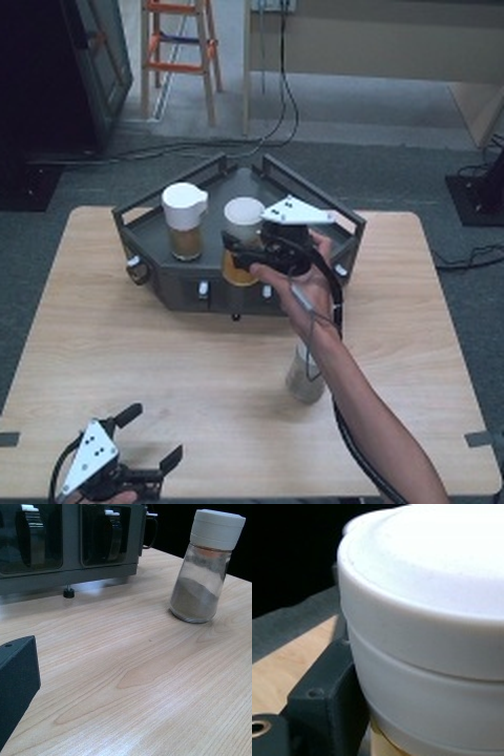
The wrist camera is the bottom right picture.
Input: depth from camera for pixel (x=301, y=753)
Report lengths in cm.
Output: About 7.1 cm.
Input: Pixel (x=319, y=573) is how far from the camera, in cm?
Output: About 138.4 cm.
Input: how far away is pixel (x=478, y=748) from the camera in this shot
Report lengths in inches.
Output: About 2.4 in.
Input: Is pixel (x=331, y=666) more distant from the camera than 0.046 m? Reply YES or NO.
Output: YES.
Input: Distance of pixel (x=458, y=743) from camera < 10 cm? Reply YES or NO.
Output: YES.
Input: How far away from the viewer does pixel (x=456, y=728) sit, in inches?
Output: About 2.3 in.
